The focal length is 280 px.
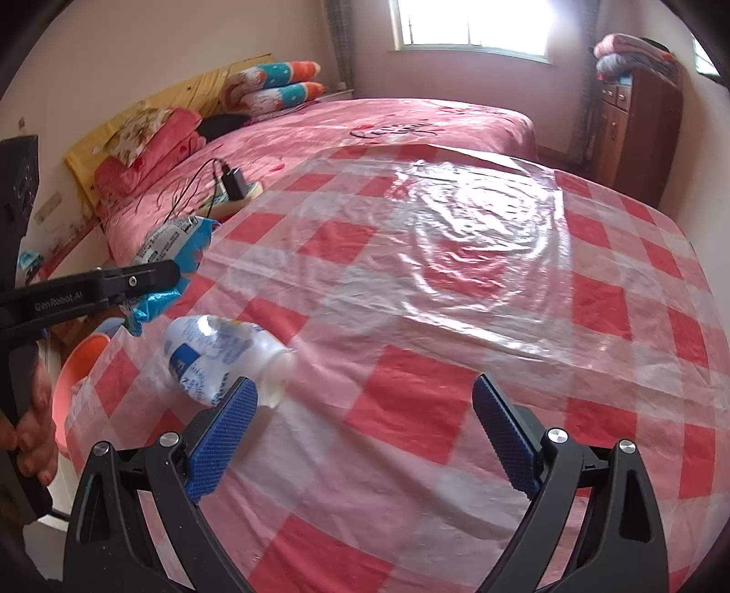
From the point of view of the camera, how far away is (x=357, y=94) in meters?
2.37

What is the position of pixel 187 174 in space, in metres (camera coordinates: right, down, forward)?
(-0.801, -0.568, 0.968)

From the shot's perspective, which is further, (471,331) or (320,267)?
(320,267)

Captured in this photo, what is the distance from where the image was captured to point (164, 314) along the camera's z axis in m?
0.21

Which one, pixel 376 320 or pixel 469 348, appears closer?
pixel 469 348

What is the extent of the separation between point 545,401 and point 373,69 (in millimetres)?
3080

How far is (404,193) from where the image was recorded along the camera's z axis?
28.9cm

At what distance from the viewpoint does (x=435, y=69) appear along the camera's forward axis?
1.82 metres

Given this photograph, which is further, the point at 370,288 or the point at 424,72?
the point at 424,72

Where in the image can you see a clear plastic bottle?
[219,355]

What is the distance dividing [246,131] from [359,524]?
1.81m

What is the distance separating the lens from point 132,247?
0.58 m

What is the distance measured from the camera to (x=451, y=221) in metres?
0.24

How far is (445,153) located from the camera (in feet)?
1.14

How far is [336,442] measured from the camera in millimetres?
128

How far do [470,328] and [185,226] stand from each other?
7.68 inches

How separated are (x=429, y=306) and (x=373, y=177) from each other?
21.9 cm

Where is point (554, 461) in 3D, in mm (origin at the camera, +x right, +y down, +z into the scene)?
(51, 43, 54)
